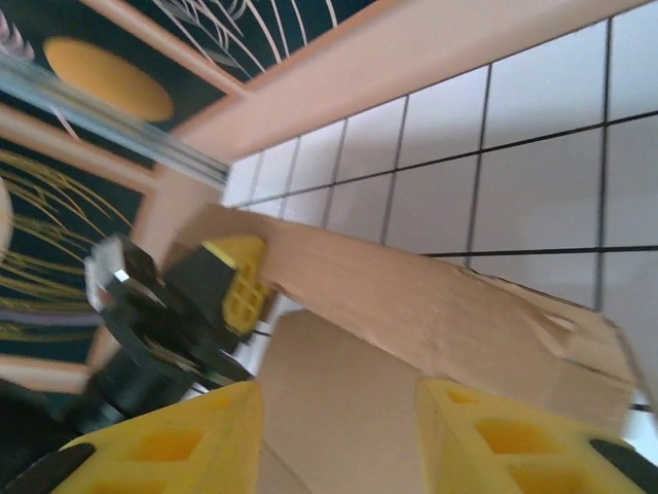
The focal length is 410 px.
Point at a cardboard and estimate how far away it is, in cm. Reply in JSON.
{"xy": [491, 334], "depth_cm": 15.7}
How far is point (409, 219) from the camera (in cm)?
41.3
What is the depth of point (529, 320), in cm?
15.2
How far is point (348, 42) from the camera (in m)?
0.431
